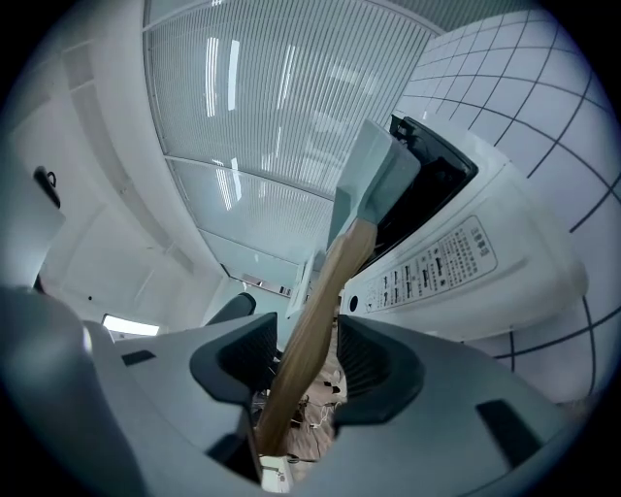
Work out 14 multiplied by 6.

It is 84.

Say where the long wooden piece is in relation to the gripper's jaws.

The wooden piece is between the gripper's two dark-padded jaws.

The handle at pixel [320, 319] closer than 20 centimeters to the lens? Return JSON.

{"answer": true}

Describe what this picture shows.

A fisheye view from a gripper shows its dark-padded jaws around a long wooden piece, beside a white appliance-like object with a printed label, a tiled surface and a ribbed translucent panel.

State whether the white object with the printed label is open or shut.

It is open, with a dark interior showing.

